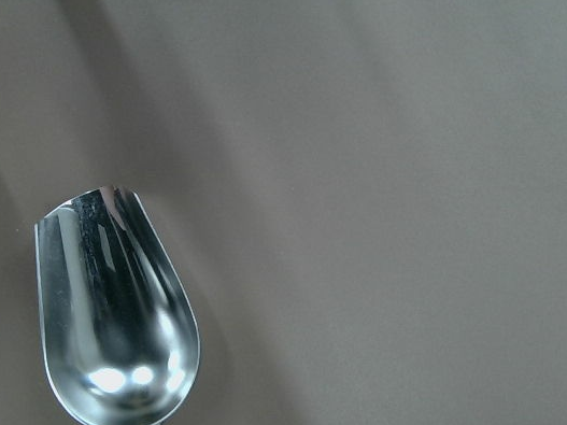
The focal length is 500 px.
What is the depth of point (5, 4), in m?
0.314
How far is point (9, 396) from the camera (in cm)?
34.9
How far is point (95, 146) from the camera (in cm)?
31.7
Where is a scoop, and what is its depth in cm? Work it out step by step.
Position in the image: (118, 323)
Edge pixels: (43, 355), (199, 340)
Span in pixels = √((199 - 43)² + (355 - 340)²) = 157 px
True span ≈ 9.6 cm
Depth = focal length · true span / span in pixels = 500 · 9.6 / 157 = 30.6 cm
